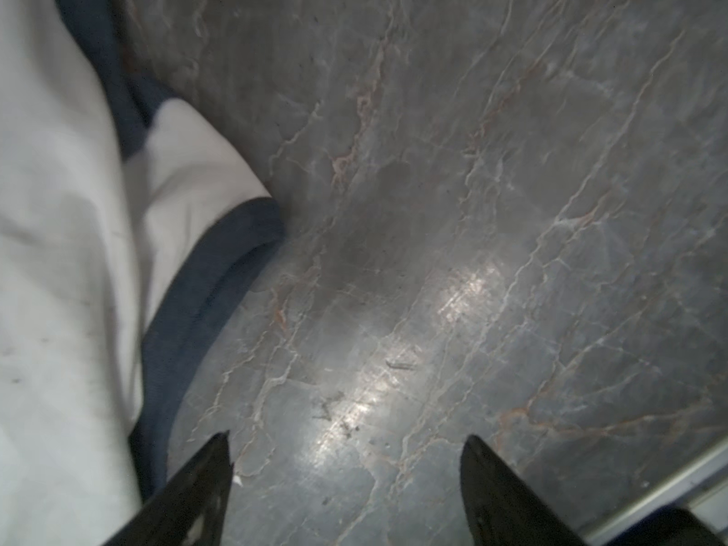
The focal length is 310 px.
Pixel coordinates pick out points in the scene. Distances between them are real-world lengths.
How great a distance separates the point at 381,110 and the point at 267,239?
0.066 m

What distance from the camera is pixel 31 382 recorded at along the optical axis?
10.7 centimetres

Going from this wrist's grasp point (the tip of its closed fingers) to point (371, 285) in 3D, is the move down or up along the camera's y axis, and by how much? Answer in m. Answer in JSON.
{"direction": "up", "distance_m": 0.046}

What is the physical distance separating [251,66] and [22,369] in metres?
0.136

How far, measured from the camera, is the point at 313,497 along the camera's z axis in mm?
164

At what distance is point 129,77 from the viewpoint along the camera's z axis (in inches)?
4.59

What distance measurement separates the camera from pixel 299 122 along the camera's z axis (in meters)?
0.122

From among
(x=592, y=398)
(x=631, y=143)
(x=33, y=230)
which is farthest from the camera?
(x=592, y=398)

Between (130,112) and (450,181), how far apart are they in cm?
12.8

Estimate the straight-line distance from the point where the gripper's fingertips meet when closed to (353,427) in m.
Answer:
0.063

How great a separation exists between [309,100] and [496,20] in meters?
0.073

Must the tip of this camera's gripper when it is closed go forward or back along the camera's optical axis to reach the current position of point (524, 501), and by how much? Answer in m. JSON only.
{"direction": "back", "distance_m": 0.027}

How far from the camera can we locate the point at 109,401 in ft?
0.392

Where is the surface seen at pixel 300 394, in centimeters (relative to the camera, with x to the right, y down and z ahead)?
(-3.2, 5.6, 15.0)

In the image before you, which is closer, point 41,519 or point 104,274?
point 104,274

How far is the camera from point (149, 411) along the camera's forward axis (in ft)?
0.466

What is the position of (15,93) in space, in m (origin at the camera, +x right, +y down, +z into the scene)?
(-0.108, -0.052, 0.089)

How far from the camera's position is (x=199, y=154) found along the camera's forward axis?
125mm

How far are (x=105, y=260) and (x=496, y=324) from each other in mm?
162

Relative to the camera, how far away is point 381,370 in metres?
0.146

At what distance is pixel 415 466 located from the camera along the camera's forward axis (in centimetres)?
15.8

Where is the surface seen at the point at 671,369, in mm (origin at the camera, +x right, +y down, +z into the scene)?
(136, 40, 143)

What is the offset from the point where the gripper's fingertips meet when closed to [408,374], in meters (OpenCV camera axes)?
(0.027, -0.005, 0.052)

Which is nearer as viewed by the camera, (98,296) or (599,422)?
(98,296)

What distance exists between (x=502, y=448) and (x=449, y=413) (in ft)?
0.106

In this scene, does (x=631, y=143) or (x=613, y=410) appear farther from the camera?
(x=613, y=410)

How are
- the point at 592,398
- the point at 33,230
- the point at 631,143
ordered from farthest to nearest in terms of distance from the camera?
the point at 592,398, the point at 631,143, the point at 33,230
